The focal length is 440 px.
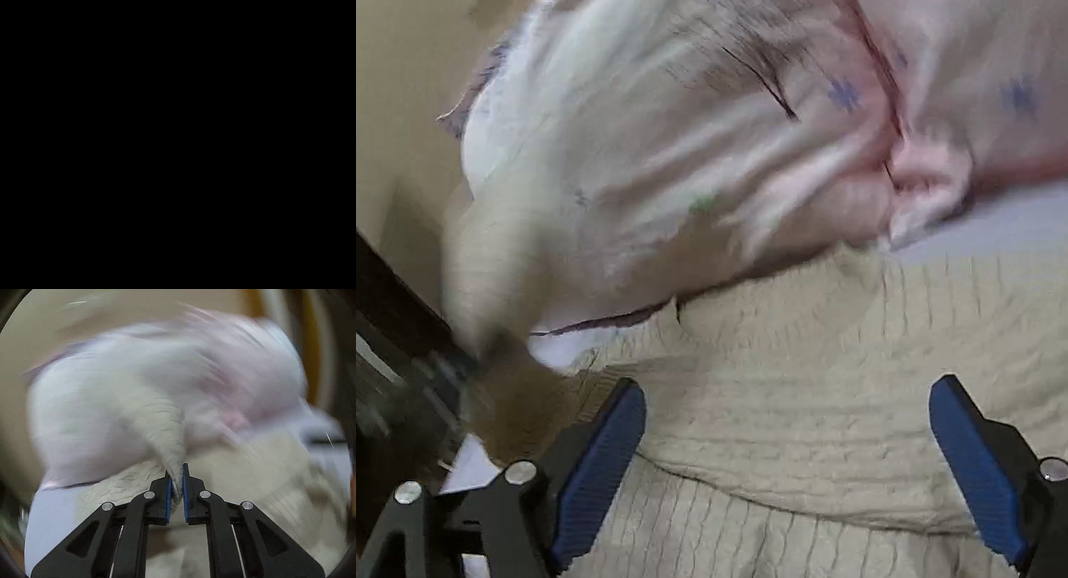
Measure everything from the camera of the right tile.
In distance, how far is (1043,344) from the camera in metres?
0.153

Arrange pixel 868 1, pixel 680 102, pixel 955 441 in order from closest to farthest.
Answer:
pixel 955 441
pixel 868 1
pixel 680 102

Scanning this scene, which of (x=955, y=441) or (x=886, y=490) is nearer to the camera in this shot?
(x=955, y=441)

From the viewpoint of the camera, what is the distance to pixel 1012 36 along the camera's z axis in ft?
0.519

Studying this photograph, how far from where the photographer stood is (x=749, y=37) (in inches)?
9.19

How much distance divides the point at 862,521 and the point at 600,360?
0.306m

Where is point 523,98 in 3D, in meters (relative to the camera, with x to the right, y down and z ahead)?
(-0.166, -0.156, 0.321)

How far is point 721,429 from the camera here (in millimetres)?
257

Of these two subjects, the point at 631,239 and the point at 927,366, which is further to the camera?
the point at 631,239

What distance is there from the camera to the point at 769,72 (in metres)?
0.243

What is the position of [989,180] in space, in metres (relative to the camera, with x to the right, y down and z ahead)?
(0.172, -0.068, 0.227)

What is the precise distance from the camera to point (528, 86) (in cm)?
31.3

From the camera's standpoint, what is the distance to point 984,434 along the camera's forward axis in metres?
0.076

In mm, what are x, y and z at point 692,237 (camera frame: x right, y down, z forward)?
(-15, -36, 308)

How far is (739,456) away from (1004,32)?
0.276m

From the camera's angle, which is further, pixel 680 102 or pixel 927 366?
pixel 680 102

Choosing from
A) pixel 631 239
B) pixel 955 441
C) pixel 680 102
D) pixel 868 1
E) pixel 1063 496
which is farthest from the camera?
pixel 631 239

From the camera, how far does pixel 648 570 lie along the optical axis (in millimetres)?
214

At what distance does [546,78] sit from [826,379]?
0.969ft

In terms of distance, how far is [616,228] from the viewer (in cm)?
32.7

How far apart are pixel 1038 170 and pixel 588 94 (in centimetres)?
30.3

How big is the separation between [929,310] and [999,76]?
138 mm

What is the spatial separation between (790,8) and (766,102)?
0.208 ft
